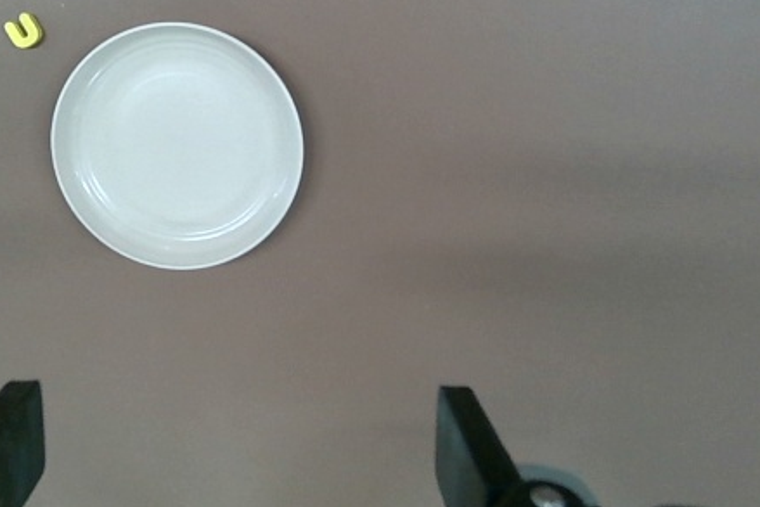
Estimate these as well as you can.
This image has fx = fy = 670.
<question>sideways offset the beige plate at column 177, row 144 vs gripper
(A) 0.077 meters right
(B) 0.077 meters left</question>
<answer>B</answer>
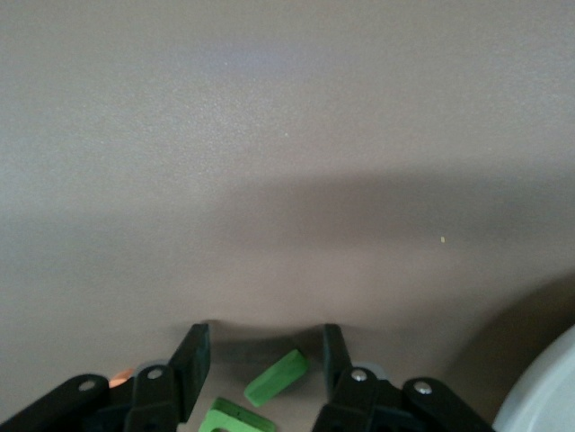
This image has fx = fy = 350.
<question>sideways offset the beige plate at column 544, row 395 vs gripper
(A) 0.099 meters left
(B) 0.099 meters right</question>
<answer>B</answer>
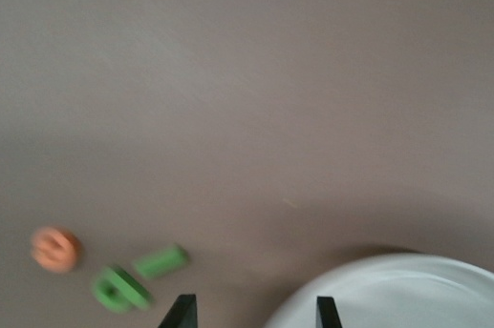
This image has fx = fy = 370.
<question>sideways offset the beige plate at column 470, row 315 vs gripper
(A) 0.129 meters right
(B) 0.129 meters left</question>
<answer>A</answer>
